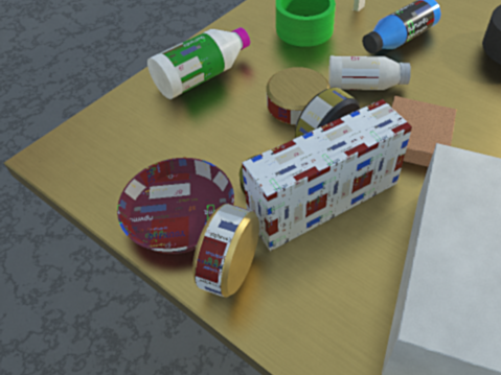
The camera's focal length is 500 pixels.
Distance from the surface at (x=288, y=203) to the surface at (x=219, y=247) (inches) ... 3.3 in
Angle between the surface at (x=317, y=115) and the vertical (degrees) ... 53 degrees
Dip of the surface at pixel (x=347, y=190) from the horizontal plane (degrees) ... 90 degrees
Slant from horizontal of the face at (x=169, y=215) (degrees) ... 0 degrees
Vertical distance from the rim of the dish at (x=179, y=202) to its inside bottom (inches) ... 0.7 in
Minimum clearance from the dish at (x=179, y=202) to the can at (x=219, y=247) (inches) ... 0.2 in
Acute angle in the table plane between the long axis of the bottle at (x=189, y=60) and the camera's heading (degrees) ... 55 degrees
